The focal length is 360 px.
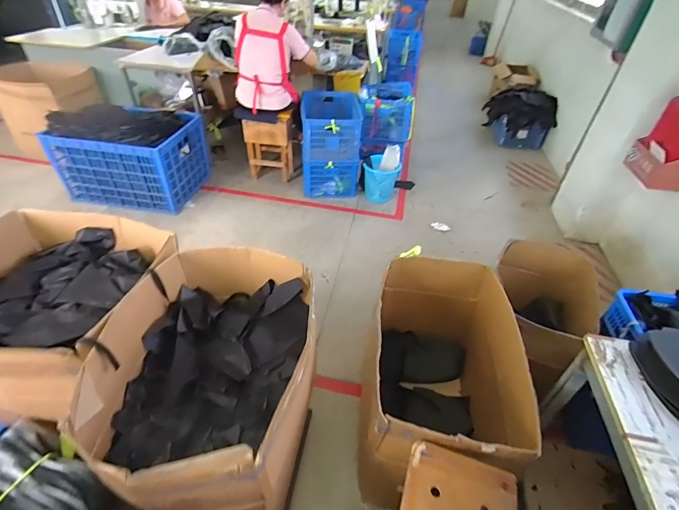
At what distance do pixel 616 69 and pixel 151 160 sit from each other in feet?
9.10

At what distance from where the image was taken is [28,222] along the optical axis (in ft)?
4.13

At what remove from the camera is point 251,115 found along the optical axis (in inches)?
93.24

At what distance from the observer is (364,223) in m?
2.38

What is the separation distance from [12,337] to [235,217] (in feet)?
5.13

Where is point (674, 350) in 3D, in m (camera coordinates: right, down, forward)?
(0.771, 0.219, 0.837)

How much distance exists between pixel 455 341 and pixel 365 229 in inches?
39.99

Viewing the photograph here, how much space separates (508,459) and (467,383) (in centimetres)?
67.0

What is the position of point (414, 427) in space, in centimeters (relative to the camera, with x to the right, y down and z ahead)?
(19.2, 43.8, 92.6)

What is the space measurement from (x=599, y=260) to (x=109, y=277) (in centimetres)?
272.0

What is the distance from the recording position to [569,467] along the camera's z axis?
1.23 m

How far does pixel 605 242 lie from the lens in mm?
2315

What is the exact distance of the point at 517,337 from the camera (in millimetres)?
1150

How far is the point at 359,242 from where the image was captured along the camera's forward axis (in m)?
2.31

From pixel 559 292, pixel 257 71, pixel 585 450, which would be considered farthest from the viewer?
pixel 257 71

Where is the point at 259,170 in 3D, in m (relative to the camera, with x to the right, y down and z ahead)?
(-0.603, -0.644, 2.712)

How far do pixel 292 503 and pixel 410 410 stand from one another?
0.54 meters

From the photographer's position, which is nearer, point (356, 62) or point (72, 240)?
point (72, 240)

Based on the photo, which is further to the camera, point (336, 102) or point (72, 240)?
point (336, 102)

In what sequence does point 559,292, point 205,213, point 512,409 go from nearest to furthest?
point 512,409 < point 559,292 < point 205,213

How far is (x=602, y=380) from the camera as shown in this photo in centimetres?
88.8

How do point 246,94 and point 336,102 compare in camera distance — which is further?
point 336,102

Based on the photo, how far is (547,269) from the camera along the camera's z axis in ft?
5.05
